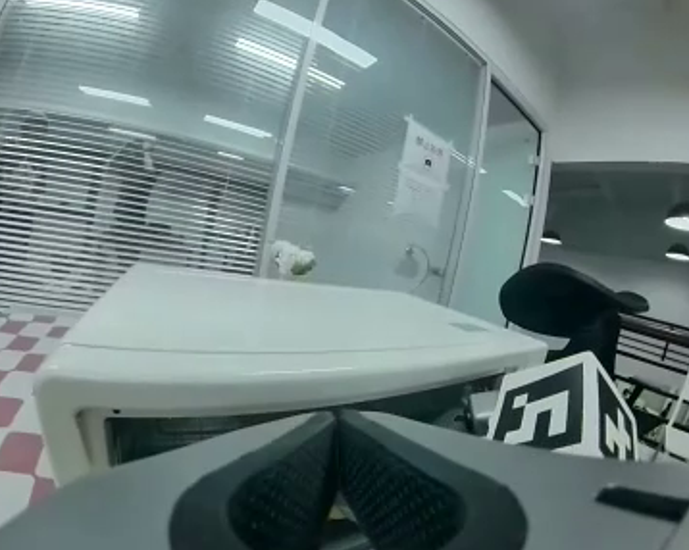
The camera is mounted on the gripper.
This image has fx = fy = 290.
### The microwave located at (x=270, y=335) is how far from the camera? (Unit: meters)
0.184

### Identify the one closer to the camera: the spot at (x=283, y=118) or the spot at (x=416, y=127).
spot at (x=283, y=118)

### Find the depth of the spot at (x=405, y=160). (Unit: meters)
1.230

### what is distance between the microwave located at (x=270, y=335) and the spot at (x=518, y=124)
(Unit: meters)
2.335

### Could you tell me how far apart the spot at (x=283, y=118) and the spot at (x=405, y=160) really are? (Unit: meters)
0.577

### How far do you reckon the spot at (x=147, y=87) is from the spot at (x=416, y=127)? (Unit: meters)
1.092

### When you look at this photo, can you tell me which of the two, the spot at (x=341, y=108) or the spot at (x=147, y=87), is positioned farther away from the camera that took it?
spot at (x=341, y=108)

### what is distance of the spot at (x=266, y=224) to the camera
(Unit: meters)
0.951

